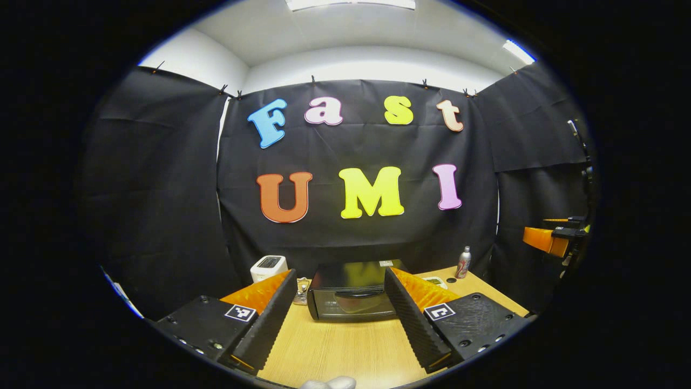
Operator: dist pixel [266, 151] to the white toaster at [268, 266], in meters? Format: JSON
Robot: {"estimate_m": 0.665}
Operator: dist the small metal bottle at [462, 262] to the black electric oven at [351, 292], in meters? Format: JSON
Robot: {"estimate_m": 0.512}
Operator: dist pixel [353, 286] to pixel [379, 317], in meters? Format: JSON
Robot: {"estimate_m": 0.173}
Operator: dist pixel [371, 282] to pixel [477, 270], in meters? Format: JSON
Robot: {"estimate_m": 0.898}
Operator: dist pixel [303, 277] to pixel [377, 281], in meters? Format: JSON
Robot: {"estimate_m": 0.518}
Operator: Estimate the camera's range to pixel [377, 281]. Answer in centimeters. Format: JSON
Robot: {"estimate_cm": 44.1}
